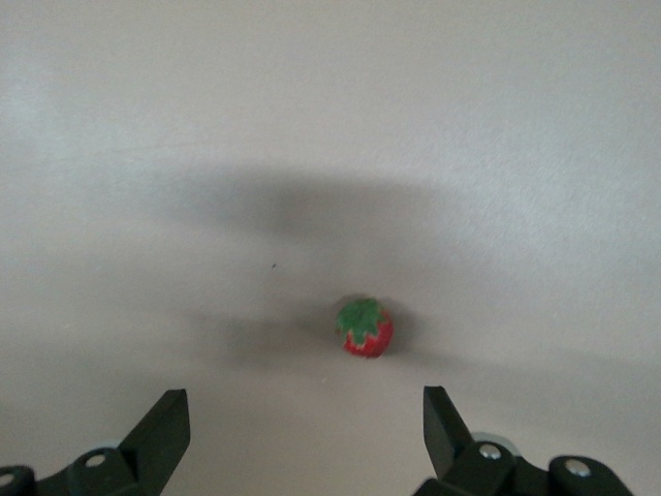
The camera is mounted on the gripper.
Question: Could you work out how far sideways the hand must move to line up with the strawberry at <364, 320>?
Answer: 28 mm to the right

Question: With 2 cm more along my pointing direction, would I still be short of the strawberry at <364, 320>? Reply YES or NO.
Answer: YES

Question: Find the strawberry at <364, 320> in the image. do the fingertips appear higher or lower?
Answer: lower

